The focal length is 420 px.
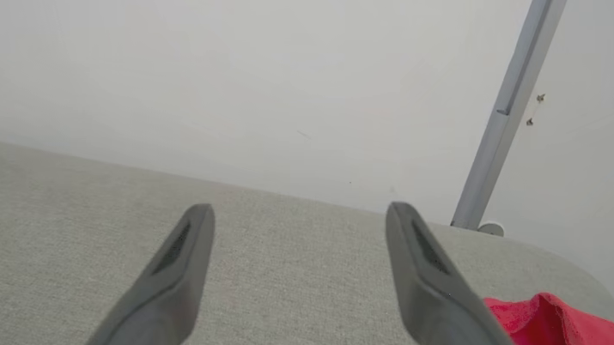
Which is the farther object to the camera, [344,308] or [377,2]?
[377,2]

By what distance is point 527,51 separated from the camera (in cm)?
60.9

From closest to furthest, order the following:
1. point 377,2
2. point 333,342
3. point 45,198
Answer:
point 333,342
point 45,198
point 377,2

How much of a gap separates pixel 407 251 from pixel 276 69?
20.96 inches

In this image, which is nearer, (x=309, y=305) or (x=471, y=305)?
(x=471, y=305)

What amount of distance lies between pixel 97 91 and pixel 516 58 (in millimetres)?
615

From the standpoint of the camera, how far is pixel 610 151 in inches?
26.73

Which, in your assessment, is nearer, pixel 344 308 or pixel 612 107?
pixel 344 308

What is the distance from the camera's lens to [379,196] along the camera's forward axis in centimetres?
66.7

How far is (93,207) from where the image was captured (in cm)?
38.6

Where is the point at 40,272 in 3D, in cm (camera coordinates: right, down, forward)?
(-19.6, 7.3, 30.2)

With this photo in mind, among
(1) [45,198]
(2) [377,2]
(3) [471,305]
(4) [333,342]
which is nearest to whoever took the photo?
(3) [471,305]

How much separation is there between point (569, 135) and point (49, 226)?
0.71 meters

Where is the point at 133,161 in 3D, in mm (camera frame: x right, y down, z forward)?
(-278, -18, 670)

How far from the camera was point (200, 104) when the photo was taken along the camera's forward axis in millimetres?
623

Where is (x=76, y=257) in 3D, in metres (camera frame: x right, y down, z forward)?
(-0.179, 0.066, 0.321)

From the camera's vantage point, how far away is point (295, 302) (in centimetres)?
32.0

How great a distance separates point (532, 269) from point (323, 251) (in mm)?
224

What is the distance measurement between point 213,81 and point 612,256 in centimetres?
74.2

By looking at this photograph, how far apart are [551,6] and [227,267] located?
21.09 inches

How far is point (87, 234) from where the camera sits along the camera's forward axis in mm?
348

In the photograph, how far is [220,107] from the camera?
0.62m

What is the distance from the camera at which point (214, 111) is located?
62.8 centimetres
